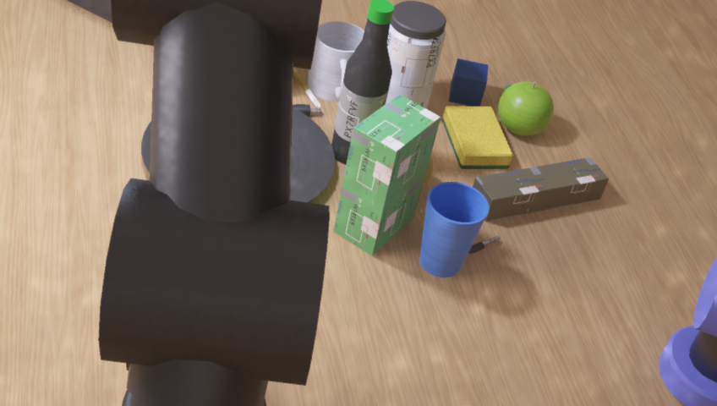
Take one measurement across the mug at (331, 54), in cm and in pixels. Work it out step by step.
True size ~ 11.3 cm
Endpoints: (316, 95), (344, 22)
Size in pixels = sqrt((344 - 316)**2 + (95 - 22)**2) = 78 px
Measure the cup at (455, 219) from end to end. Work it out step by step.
True size ~ 11.4 cm
Endpoints: (448, 277), (460, 183)
Size in pixels = sqrt((460 - 448)**2 + (277 - 183)**2) = 95 px
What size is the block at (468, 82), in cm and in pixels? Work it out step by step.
True size ~ 6.4 cm
Endpoints: (464, 104), (473, 61)
Size in pixels = sqrt((473 - 464)**2 + (104 - 61)**2) = 44 px
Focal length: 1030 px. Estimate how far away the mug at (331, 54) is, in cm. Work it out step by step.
Depth = focal length * true size / size in pixels = 1030 * 11.3 / 78 = 149.2 cm
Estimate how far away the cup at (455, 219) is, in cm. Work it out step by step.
Depth = focal length * true size / size in pixels = 1030 * 11.4 / 95 = 123.6 cm
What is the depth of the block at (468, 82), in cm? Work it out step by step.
Depth = focal length * true size / size in pixels = 1030 * 6.4 / 44 = 149.8 cm
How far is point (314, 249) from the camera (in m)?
0.570
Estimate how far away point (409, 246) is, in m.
1.283
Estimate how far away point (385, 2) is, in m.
1.256
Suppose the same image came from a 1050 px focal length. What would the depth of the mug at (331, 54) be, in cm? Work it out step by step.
Depth = focal length * true size / size in pixels = 1050 * 11.3 / 78 = 152.1 cm
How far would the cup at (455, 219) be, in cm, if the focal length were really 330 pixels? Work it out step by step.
Depth = focal length * true size / size in pixels = 330 * 11.4 / 95 = 39.6 cm
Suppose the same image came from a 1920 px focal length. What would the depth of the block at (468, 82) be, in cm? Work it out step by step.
Depth = focal length * true size / size in pixels = 1920 * 6.4 / 44 = 279.3 cm
